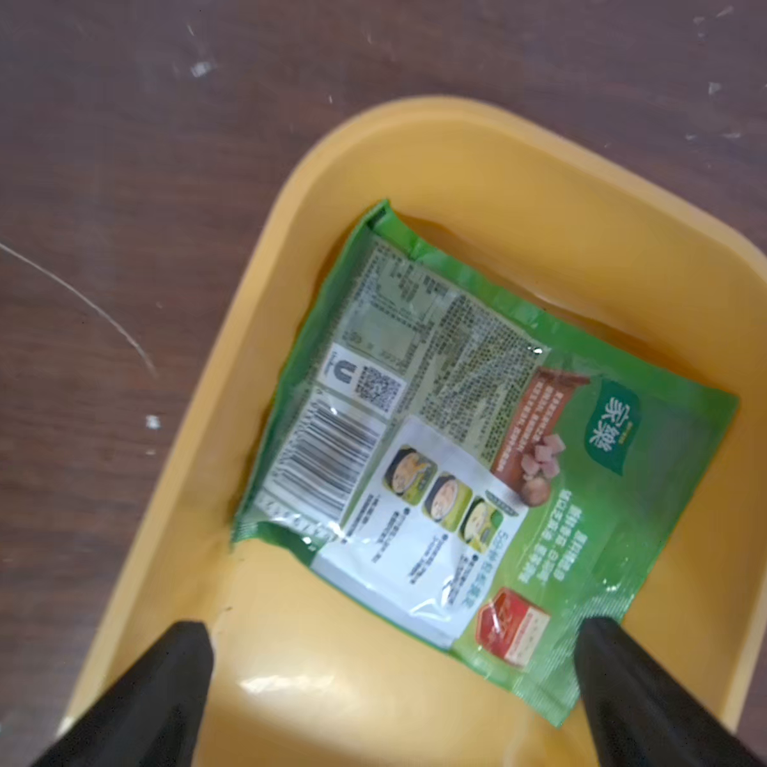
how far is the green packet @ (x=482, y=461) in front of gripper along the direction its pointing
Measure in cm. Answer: 7.6
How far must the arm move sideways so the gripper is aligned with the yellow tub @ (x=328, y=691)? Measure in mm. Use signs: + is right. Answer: -20
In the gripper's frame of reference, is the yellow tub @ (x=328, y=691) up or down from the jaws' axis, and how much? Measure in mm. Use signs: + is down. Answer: 93
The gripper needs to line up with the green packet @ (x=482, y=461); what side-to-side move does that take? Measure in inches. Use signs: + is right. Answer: 1.6
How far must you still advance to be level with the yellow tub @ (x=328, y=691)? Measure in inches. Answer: 1.6
